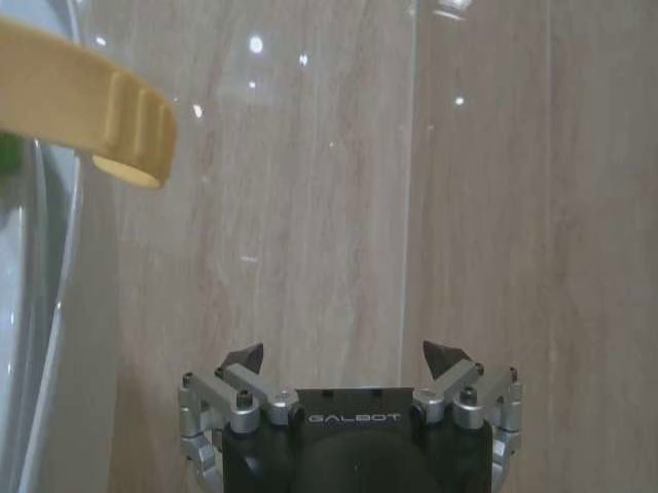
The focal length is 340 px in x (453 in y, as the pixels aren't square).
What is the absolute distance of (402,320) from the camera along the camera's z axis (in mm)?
611

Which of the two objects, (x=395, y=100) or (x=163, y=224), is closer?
(x=163, y=224)

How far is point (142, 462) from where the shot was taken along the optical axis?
0.519 meters

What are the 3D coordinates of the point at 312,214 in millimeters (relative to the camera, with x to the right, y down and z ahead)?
(-35, -50, 611)

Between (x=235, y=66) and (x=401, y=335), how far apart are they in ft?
1.564

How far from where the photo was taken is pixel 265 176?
0.601 m

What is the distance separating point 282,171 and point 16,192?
496 mm

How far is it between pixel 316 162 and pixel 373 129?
12.4cm

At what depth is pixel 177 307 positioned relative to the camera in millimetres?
560

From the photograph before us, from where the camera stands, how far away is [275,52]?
0.627 meters

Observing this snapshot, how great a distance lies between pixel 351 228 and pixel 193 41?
1.253 ft

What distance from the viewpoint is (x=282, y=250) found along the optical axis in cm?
59.6

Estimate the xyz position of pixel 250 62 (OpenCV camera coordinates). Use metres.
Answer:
(-0.150, -0.261, 0.618)

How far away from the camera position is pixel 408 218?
63.5cm

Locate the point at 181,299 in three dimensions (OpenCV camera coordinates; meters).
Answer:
(-0.252, 0.062, 0.562)

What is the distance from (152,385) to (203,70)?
0.416m

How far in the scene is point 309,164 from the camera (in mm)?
617

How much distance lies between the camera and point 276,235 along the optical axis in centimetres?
59.5

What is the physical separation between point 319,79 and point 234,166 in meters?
0.203

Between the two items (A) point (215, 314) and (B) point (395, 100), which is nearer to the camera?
(A) point (215, 314)
